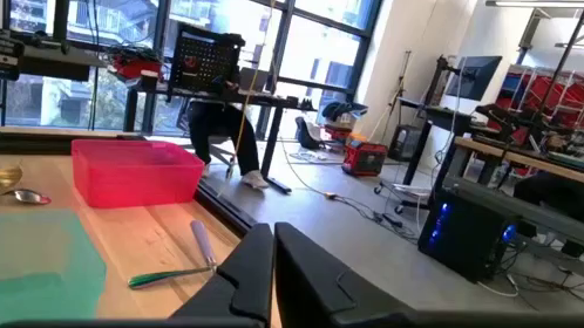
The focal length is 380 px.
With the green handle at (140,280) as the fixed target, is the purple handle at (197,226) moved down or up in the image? down
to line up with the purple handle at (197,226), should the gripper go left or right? left
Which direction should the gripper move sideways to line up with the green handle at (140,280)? left
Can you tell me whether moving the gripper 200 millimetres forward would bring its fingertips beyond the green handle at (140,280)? no
